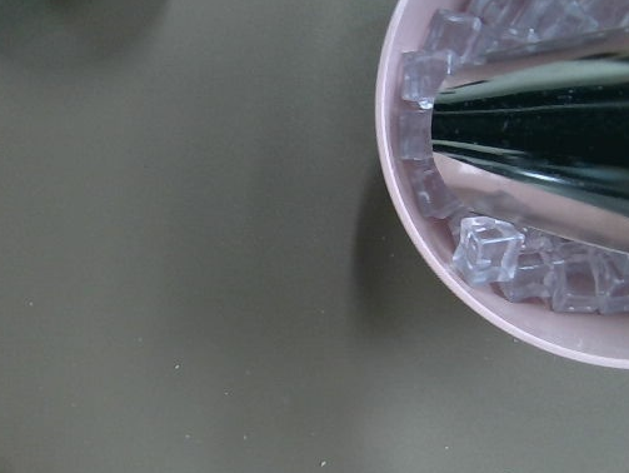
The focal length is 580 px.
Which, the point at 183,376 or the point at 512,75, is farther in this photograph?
the point at 183,376

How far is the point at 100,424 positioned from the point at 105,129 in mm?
168

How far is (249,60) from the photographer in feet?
1.083

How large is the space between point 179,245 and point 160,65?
10.3cm

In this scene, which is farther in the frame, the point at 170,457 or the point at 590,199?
the point at 170,457

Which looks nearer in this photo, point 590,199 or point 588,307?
point 590,199

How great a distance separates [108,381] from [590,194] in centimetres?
27.0

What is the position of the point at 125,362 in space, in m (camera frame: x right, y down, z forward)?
(-0.107, 0.072, 0.333)

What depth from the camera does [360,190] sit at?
320 millimetres

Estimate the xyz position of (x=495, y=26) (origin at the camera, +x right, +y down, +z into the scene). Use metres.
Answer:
(0.080, -0.093, 0.255)

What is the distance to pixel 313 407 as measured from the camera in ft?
1.045

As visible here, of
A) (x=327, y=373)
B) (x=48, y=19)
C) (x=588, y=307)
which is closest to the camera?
(x=588, y=307)

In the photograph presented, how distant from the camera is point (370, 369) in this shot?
12.42 inches

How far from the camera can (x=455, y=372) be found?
310 mm

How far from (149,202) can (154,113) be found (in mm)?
50

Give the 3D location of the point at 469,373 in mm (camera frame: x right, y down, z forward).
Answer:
(84, 75, 309)

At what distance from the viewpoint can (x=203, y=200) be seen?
331 mm

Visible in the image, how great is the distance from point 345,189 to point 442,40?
3.83 inches

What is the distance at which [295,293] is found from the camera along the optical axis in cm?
32.2

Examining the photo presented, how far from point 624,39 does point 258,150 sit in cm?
18.8

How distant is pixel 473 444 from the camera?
0.307 metres

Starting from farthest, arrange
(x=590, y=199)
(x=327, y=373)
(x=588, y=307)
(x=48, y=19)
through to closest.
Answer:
1. (x=48, y=19)
2. (x=327, y=373)
3. (x=588, y=307)
4. (x=590, y=199)

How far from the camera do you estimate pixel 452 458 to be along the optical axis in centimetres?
30.8
